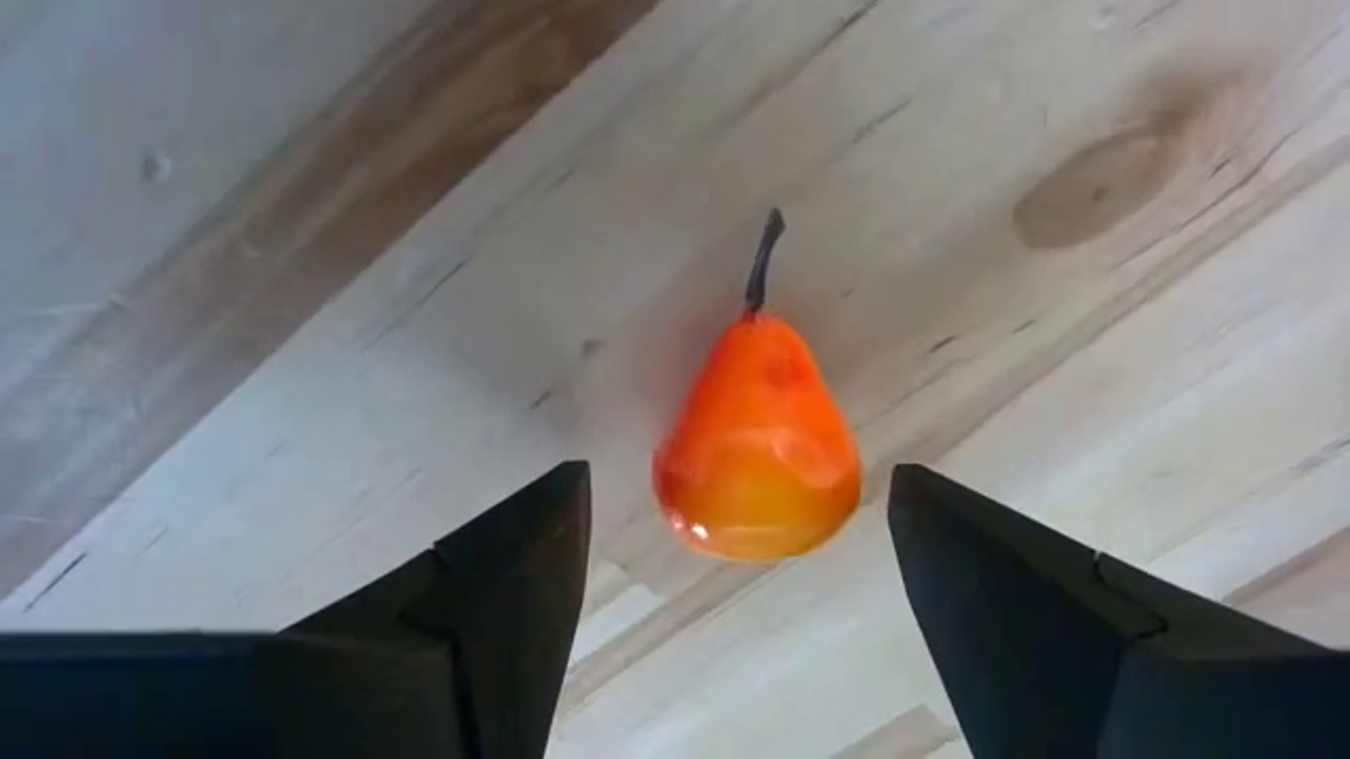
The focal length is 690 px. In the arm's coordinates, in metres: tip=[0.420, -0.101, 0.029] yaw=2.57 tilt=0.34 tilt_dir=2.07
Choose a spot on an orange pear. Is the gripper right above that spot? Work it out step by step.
Orange pear: at (754, 448)
Spot straight below the gripper: (743, 506)
Offset right in the picture ≈ -0.001 m
Offset up in the picture ≈ 0.016 m
Picture right, in the arm's axes = (cos(yaw), sin(yaw)) = (cos(2.57), sin(2.57)) = (-0.841, 0.541)
Picture up, in the arm's axes = (-sin(yaw), cos(yaw)) = (-0.541, -0.841)
Move = offset right * picture right + offset up * picture up = -0.001 * (-0.841, 0.541) + 0.016 * (-0.541, -0.841) = (-0.008, -0.014) m
Goal = tip + move = (0.420, -0.101) + (-0.008, -0.014) = (0.412, -0.115) m
Distance to move = sqrt((-0.008)^2 + (-0.014)^2) = 0.016 m
Lined up (within 0.02 m)? 0.016 < 0.02, so yes
